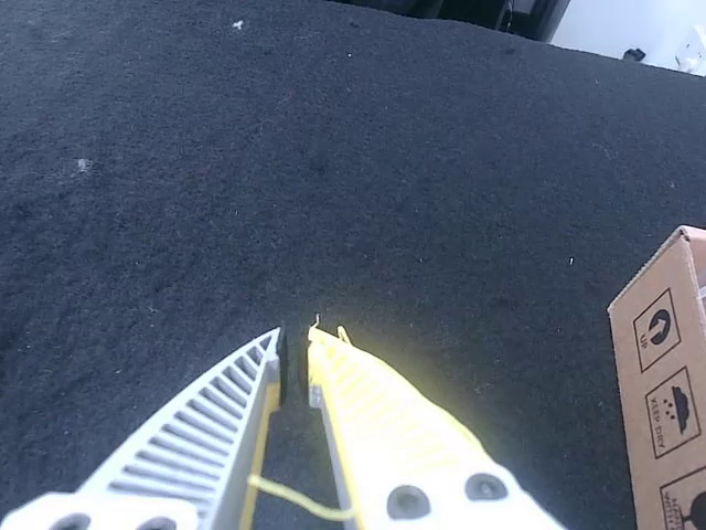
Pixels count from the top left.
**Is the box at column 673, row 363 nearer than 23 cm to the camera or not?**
yep

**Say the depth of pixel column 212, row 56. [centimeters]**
30.2 cm

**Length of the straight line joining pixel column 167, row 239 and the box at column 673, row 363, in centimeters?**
19.6 cm

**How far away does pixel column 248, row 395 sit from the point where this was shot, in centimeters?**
10.4 cm

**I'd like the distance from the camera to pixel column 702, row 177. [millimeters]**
291 mm

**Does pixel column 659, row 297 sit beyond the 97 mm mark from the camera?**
yep

